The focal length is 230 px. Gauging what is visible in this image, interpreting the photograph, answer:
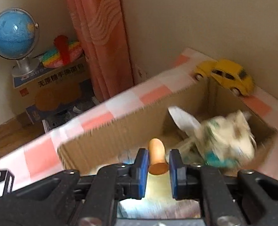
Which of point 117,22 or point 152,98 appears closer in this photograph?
point 152,98

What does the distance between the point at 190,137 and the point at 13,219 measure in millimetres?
270

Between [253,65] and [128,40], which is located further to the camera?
[128,40]

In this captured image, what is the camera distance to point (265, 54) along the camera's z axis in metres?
0.357

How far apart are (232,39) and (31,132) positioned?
1.139 m

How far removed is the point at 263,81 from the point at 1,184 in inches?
18.86

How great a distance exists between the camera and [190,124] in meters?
0.311

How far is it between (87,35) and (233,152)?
688mm

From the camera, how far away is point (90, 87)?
106.6 cm

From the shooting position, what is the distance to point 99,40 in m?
0.771

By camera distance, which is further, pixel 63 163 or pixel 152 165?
pixel 63 163

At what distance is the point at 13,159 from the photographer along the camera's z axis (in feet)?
1.186

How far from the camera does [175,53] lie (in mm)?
619

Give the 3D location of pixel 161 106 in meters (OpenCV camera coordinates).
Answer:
(0.029, -0.009, 0.317)

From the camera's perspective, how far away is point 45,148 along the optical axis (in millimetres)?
370

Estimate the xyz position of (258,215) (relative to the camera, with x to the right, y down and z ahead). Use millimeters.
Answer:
(40, 36, 67)

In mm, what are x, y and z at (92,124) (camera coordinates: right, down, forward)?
(-80, 19, 396)

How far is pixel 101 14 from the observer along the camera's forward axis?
2.391 feet

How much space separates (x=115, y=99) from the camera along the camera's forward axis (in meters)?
0.434

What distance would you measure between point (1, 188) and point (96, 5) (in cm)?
61.1

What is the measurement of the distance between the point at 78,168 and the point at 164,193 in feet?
0.415

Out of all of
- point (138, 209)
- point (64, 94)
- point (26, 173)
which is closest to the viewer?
point (138, 209)

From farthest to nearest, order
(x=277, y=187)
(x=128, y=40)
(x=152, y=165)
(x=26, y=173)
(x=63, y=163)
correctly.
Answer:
1. (x=128, y=40)
2. (x=26, y=173)
3. (x=63, y=163)
4. (x=152, y=165)
5. (x=277, y=187)
